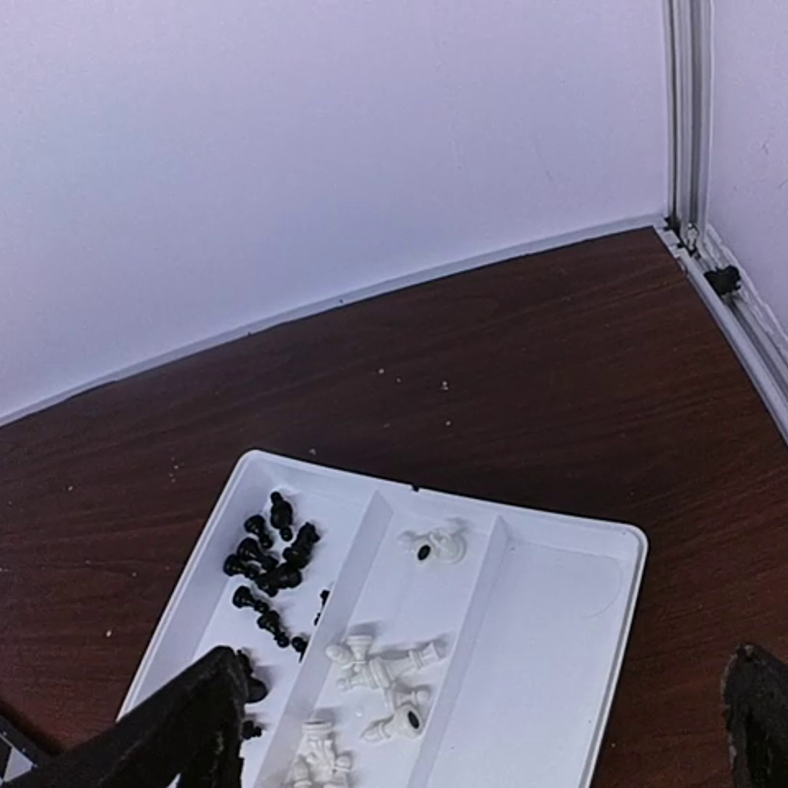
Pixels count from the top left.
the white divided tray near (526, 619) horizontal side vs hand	right
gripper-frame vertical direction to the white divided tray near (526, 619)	down
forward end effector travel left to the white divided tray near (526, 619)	15.8 cm
